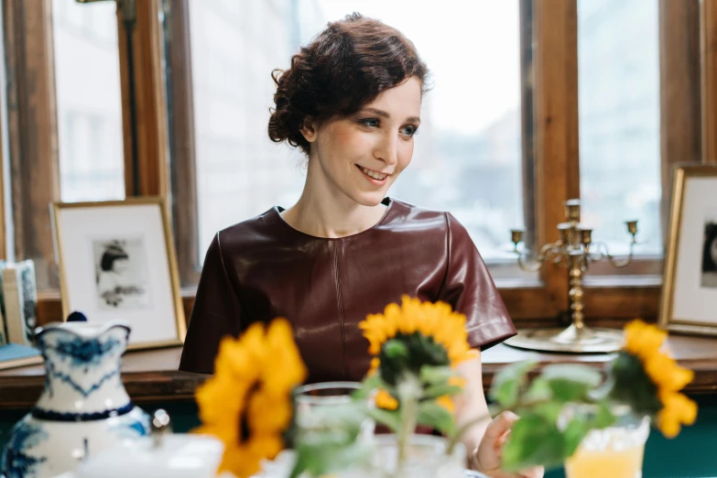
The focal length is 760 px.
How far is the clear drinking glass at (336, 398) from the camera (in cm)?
56.6
